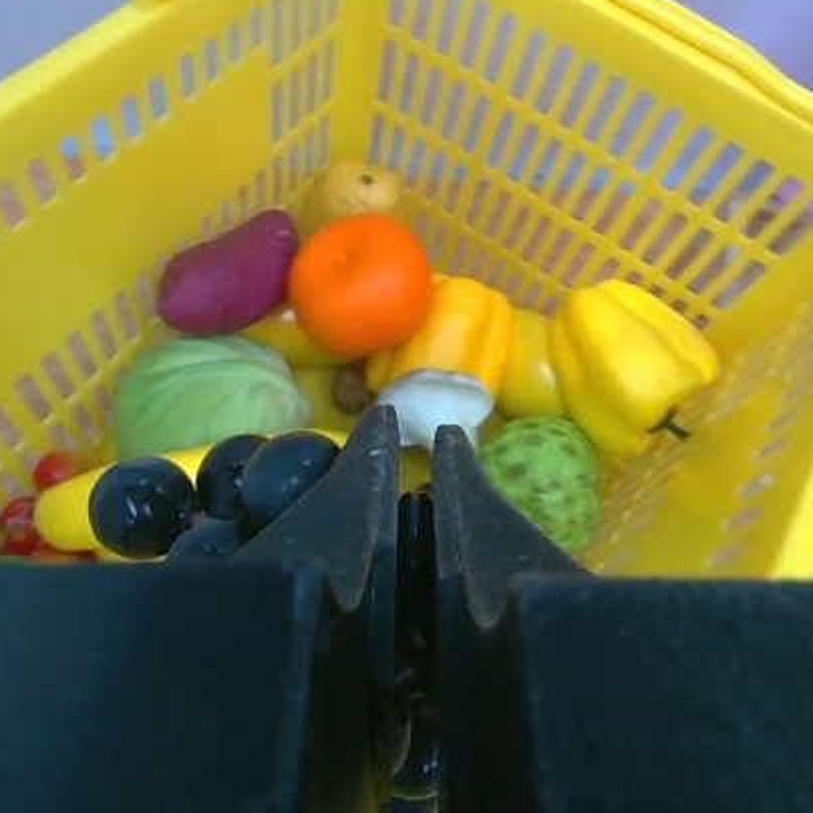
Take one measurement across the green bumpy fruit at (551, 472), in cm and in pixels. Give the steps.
True size: about 6.9 cm
Endpoints: (506, 426), (598, 519)
Apparent size = sqrt((598 - 506)^2 + (519 - 426)^2) = 131 px
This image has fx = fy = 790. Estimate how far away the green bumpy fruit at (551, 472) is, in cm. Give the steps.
Distance from the camera = focal length * true size / apparent size = 790 * 6.9 / 131 = 41.6 cm
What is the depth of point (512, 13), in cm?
38.2
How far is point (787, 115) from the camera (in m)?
0.342
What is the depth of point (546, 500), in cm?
40.4
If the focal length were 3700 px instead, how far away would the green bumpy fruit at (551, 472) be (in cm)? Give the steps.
Distance from the camera = focal length * true size / apparent size = 3700 * 6.9 / 131 = 194.9 cm
